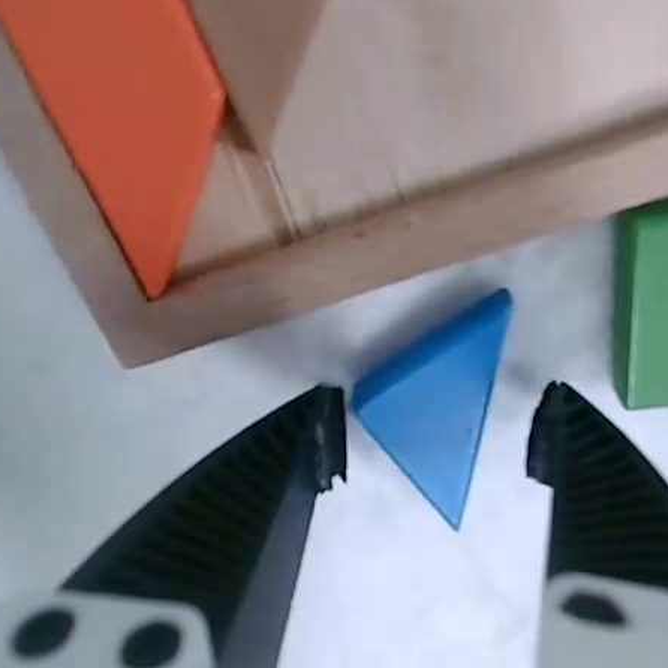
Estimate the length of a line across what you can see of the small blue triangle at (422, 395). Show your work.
Physical size ≈ 2.4 cm
Edge pixels: (360, 380), (487, 411)
Size in pixels = √((487 - 360)² + (411 - 380)²) = 131 px
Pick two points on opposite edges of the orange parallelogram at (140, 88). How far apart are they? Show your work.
Physical size ≈ 2.6 cm
Edge pixels: (57, 131), (209, 53)
Size in pixels = √((209 - 57)² + (131 - 53)²) = 171 px
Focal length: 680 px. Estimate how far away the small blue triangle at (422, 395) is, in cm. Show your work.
Distance from the camera = focal length · physical size / size in pixels = 680 · 2.4 / 131 = 12.5 cm
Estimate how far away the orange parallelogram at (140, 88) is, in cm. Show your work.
Distance from the camera = focal length · physical size / size in pixels = 680 · 2.6 / 171 = 10.3 cm
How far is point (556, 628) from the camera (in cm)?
7.3
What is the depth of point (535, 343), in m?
0.127
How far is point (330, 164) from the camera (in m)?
0.113
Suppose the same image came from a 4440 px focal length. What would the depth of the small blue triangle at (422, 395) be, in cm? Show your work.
Distance from the camera = focal length · physical size / size in pixels = 4440 · 2.4 / 131 = 81.3 cm
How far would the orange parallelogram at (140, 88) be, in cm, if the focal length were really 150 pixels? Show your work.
Distance from the camera = focal length · physical size / size in pixels = 150 · 2.6 / 171 = 2.3 cm
